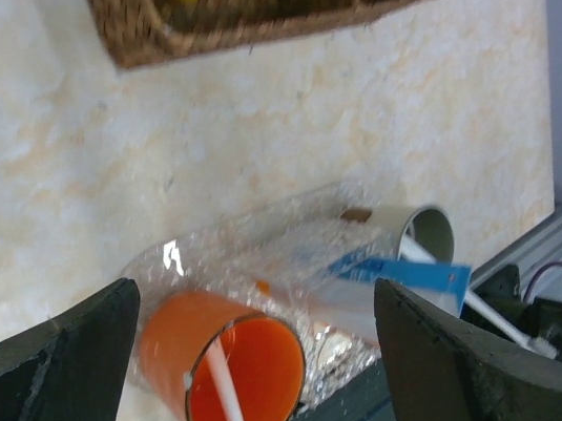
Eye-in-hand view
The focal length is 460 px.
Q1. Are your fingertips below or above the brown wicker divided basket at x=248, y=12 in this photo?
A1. below

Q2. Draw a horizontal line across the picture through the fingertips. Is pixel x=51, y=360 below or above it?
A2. below

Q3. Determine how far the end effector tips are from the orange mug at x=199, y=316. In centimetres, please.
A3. 14.2 cm

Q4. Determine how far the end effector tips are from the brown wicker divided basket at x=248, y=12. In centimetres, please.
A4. 26.9 cm

